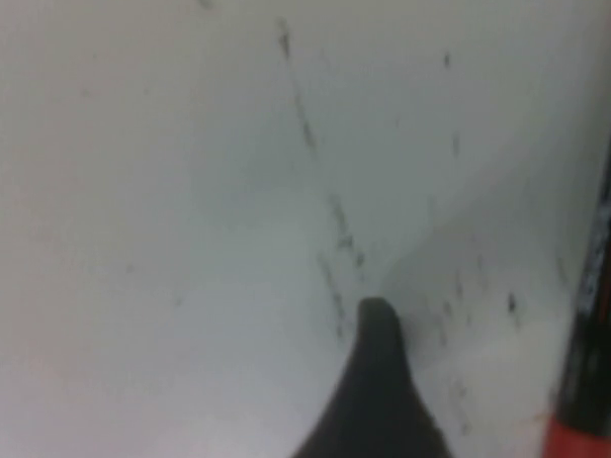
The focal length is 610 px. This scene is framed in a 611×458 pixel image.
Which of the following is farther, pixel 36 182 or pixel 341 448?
pixel 36 182

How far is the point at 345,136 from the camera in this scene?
0.109 metres

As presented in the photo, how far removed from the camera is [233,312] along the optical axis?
0.116m

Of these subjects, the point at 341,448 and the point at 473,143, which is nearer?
the point at 341,448

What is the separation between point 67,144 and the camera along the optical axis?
11.3cm

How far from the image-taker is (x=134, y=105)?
11.1 cm

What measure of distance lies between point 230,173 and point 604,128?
0.216ft

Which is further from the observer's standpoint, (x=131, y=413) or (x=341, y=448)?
(x=131, y=413)

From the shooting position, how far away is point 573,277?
0.399ft

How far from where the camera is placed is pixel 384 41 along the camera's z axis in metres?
0.106

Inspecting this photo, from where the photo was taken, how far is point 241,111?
110mm

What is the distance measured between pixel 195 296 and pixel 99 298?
19 mm

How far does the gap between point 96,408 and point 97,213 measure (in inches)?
1.54

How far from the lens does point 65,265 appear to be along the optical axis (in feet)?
0.384

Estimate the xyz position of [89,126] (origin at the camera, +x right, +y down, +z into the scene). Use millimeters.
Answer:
(-40, -19, 112)

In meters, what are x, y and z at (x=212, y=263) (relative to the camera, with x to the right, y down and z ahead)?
(-0.017, 0.007, 0.115)

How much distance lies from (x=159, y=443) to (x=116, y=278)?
0.113ft

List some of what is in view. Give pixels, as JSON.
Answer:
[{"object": "pen", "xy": [597, 316]}]
